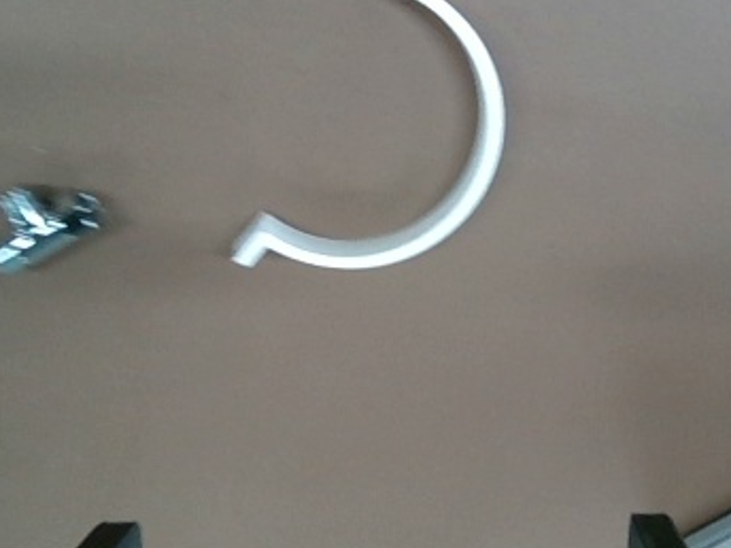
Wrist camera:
depth check: point x=485, y=20 vs point x=596, y=391, which is farther Answer: Point x=596, y=391.
Who is nearer to the camera, point x=472, y=476 or point x=632, y=166? Answer: Point x=632, y=166.
How far do you reckon point x=158, y=362 is from point x=485, y=20, in mm? Answer: 269 mm.
Say how far point x=164, y=515 is from point x=596, y=391. Give it in mm. Answer: 282 mm.
